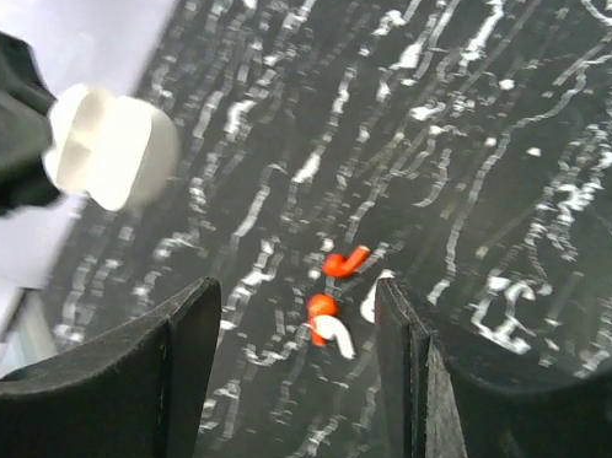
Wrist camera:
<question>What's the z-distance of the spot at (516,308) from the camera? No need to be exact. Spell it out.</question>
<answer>twenty-four centimetres</answer>
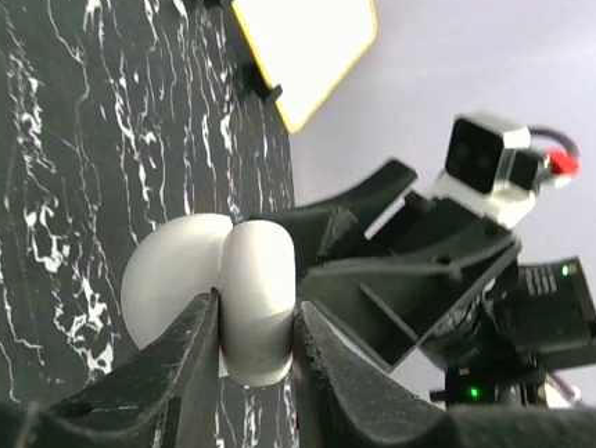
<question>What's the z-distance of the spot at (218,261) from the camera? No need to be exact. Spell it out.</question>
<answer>fifteen centimetres</answer>
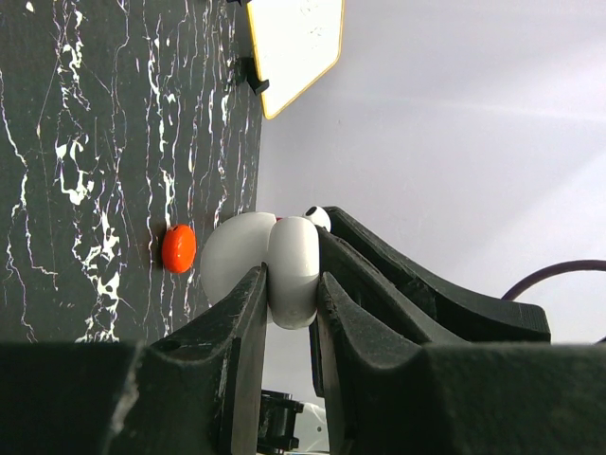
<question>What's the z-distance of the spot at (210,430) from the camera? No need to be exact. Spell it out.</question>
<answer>six centimetres</answer>
